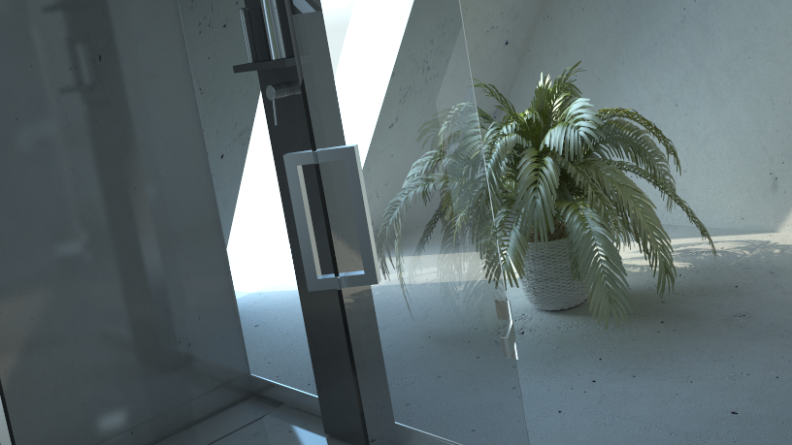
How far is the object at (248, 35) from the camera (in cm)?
226.3
